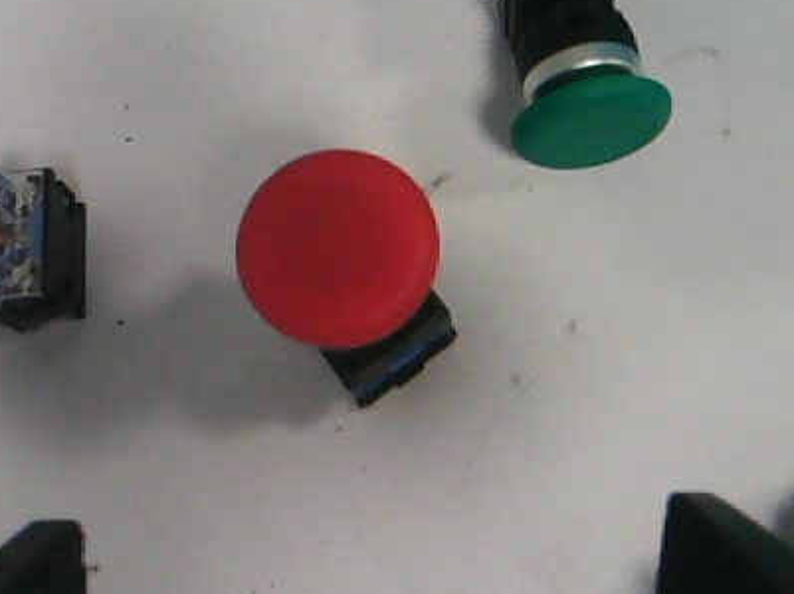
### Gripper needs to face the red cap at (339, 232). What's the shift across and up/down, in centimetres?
To aim the arm at the red cap at (339, 232), jog it 1.0 centimetres to the left and 1.4 centimetres up.

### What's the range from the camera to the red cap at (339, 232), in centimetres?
From the lens, the red cap at (339, 232) is about 17.9 centimetres away.

